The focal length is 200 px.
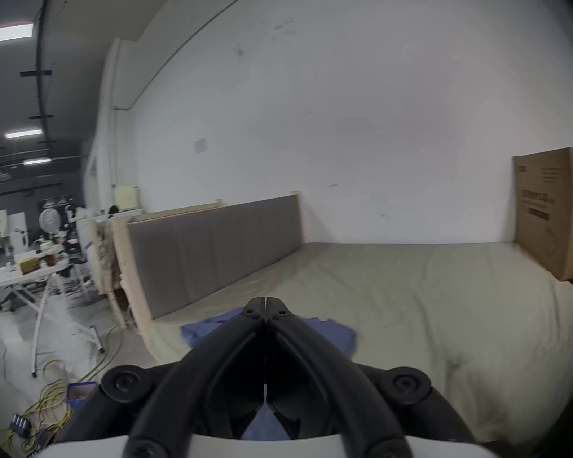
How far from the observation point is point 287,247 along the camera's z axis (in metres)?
1.295

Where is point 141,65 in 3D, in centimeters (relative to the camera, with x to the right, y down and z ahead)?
(-259.3, -296.3, 225.3)

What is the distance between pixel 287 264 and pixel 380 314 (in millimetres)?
614

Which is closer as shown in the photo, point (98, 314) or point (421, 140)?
point (421, 140)

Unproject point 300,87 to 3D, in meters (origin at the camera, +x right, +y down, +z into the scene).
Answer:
(0.127, -1.043, 1.271)

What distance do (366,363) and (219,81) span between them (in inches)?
92.27

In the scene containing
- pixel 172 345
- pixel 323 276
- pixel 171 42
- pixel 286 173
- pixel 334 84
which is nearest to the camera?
pixel 172 345

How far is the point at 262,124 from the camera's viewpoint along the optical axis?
4.957 feet

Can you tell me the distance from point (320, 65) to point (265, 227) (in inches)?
48.02

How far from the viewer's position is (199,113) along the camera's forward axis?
6.076 feet

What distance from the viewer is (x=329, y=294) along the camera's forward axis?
73.4 centimetres

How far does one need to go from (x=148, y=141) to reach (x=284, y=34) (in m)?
2.648

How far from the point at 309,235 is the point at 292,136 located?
2.440 feet

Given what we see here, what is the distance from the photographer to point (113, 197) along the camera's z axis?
299.4 cm

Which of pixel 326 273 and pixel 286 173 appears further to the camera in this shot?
pixel 286 173

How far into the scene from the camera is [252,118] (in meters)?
1.542

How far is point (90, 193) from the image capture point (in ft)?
10.620

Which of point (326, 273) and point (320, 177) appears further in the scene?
point (320, 177)

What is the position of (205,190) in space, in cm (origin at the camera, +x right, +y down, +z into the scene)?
(-86.4, -40.8, 203.0)

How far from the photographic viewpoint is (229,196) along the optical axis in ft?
6.091

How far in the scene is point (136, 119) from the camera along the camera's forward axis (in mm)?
2769

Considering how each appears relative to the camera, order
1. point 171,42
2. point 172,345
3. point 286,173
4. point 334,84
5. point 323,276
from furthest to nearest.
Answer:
point 171,42
point 286,173
point 334,84
point 323,276
point 172,345

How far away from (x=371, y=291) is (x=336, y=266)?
299 mm
